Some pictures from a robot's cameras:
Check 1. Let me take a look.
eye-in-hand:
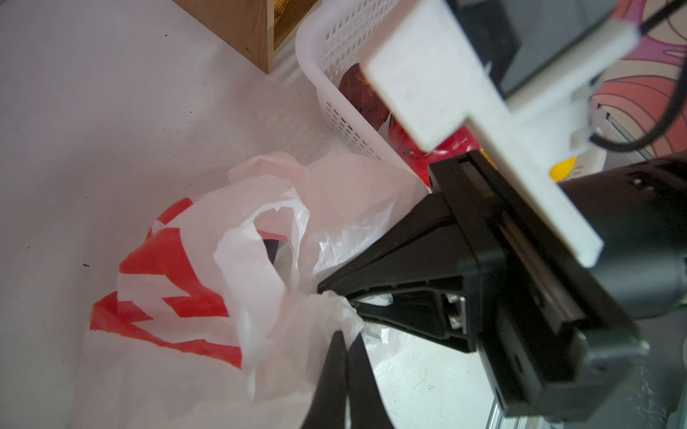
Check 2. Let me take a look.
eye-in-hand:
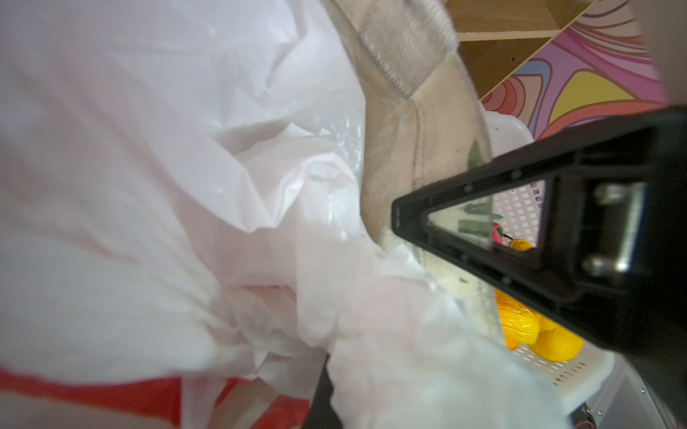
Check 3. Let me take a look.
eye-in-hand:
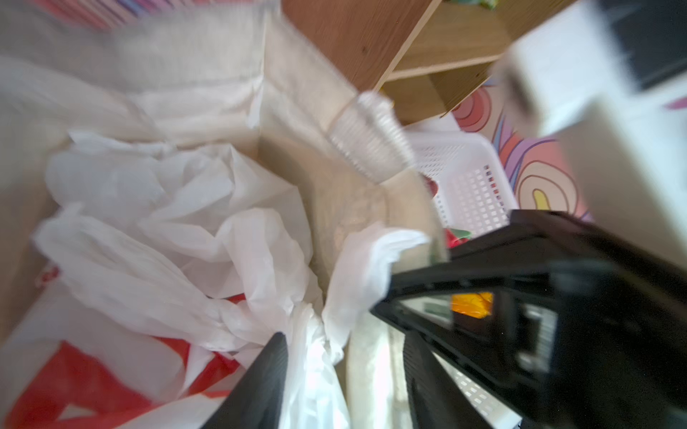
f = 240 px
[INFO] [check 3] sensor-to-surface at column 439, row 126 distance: 52.8 centimeters.
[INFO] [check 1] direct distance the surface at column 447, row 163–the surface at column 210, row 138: 25.8 centimeters.
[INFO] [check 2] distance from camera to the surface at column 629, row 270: 6.8 centimeters.
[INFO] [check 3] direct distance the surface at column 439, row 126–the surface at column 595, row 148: 49.1 centimeters.
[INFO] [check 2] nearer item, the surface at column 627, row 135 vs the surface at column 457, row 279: The surface at column 627, row 135.
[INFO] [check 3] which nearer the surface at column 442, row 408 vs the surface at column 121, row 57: The surface at column 442, row 408.
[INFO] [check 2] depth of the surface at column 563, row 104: 47.6 centimeters.
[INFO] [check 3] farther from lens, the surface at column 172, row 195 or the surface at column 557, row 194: The surface at column 557, row 194.
